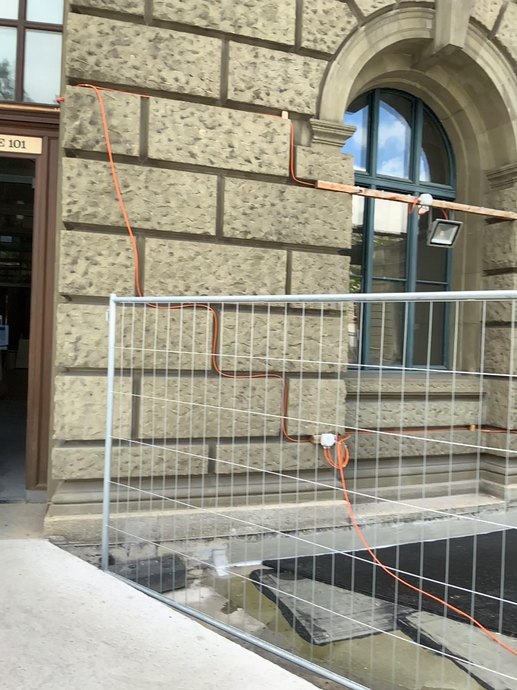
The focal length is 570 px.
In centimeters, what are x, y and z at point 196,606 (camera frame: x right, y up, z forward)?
(-40, -167, 365)

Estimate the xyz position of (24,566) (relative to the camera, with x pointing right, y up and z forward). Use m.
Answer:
(-1.43, -1.35, 3.49)

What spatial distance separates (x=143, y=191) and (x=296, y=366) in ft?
5.76

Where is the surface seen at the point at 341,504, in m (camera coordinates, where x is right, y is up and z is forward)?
(0.66, -1.30, 4.64)

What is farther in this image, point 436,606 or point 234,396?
point 234,396

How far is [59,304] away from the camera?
4059 millimetres

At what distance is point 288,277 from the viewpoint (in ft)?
14.8

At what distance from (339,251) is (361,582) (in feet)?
8.27

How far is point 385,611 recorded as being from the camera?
3.67 m

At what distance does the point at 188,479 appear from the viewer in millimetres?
4289

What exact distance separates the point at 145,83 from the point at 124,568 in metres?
3.41

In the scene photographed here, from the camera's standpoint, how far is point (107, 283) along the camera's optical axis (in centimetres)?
410

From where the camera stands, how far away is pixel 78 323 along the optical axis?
4.04m

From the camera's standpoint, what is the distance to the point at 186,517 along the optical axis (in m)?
4.25

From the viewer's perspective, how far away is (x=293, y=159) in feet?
14.8

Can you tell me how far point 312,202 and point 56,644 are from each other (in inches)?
135

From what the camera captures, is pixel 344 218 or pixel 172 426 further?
pixel 344 218

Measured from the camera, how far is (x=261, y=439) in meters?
4.46

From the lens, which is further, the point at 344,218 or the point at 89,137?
the point at 344,218

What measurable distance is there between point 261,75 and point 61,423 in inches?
118

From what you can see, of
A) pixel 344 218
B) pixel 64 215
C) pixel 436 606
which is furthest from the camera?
pixel 344 218

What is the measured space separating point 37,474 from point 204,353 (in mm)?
1599

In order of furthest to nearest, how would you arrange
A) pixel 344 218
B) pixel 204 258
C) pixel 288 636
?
pixel 344 218 > pixel 204 258 > pixel 288 636
